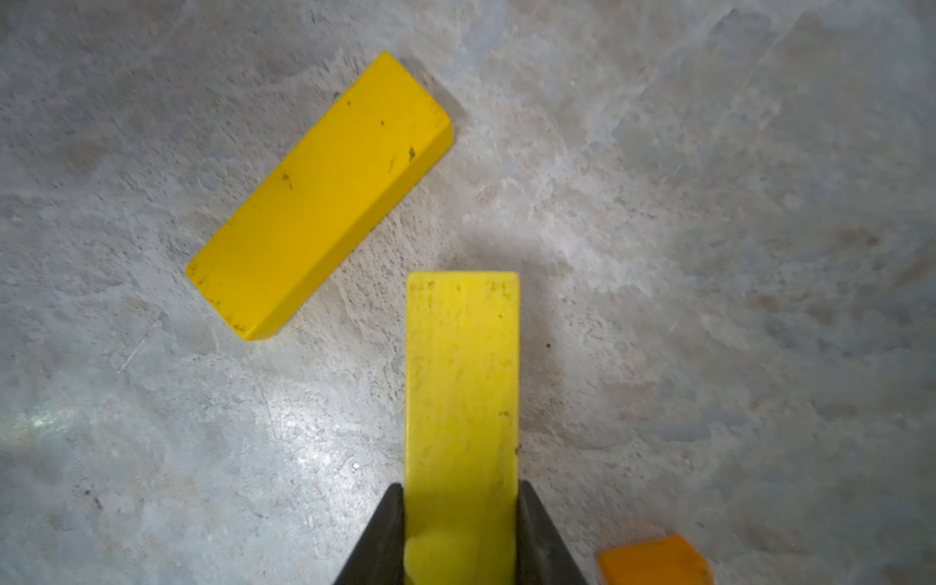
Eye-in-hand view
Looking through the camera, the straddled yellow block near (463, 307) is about 0.084 meters away.
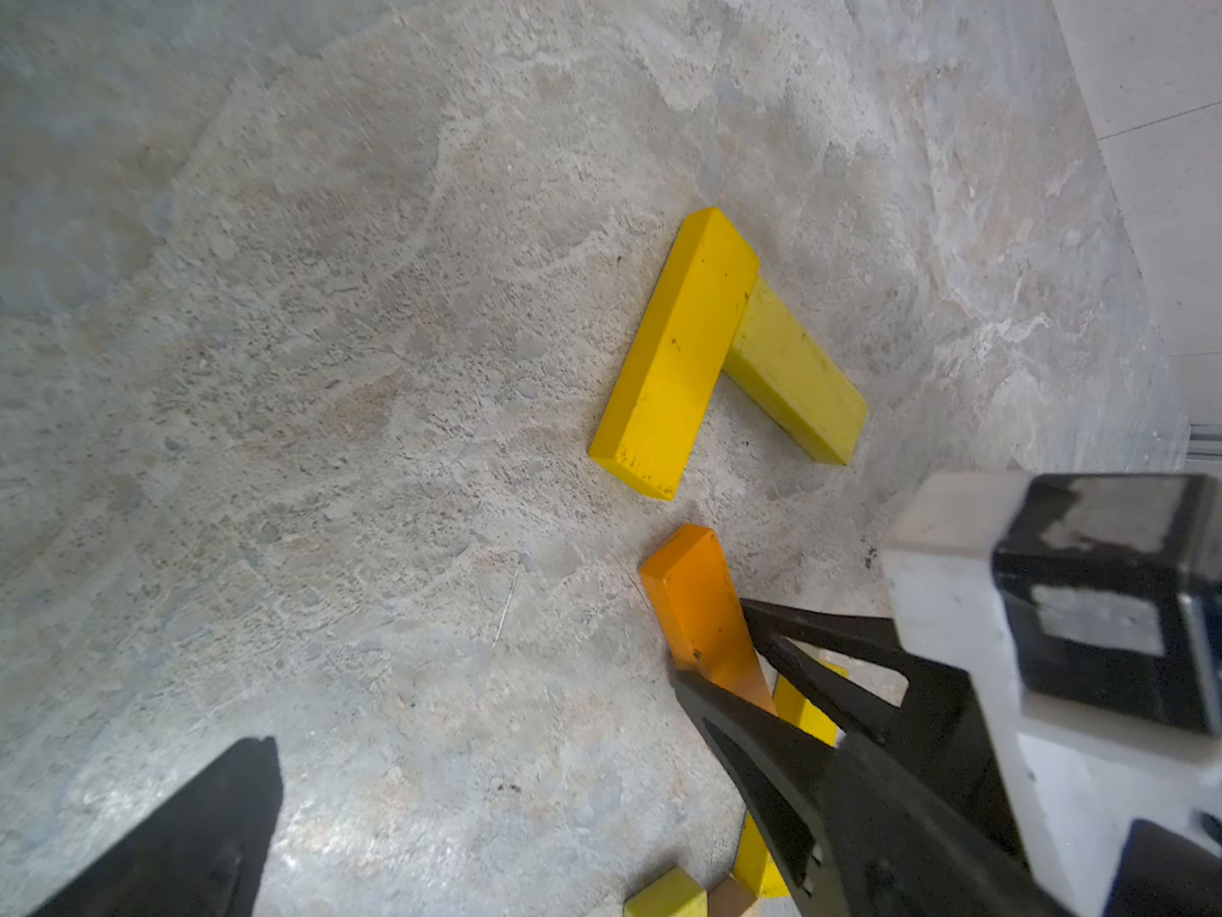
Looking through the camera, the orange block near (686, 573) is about 0.193 meters away.
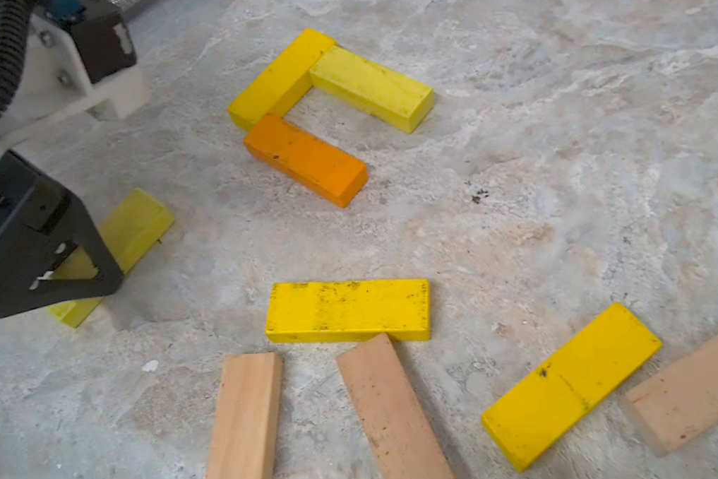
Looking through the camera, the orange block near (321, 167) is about 0.309 meters away.
